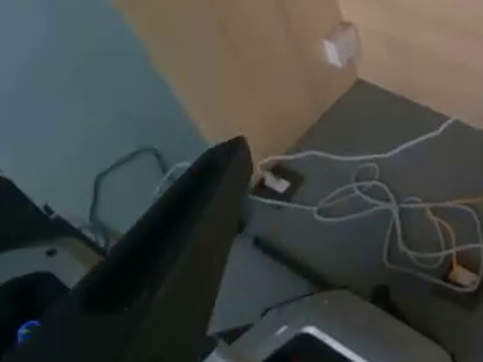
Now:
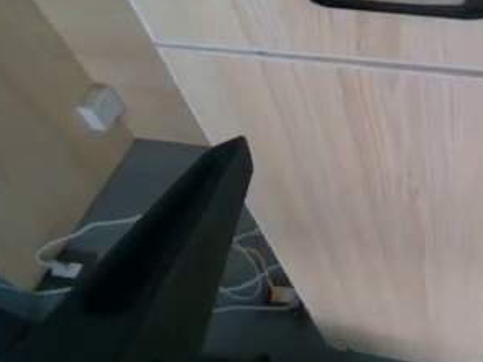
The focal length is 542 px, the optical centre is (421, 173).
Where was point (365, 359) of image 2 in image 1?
out of view
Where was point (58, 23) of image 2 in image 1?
out of view
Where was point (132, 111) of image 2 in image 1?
[364, 53]
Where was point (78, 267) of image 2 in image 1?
[285, 184]
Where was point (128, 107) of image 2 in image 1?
[363, 49]
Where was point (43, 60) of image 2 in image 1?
out of view
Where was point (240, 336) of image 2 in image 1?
[412, 301]
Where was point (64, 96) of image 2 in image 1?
[317, 28]
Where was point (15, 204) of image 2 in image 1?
[255, 117]
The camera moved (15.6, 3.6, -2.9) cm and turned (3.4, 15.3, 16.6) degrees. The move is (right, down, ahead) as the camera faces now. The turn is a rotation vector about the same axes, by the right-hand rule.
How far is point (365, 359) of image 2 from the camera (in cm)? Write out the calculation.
Same point in image 1: out of view, so can't triangulate
Estimated depth ~ 111.6 cm
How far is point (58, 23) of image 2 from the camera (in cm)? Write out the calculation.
Same point in image 1: out of view, so can't triangulate
Estimated depth ~ 120.4 cm
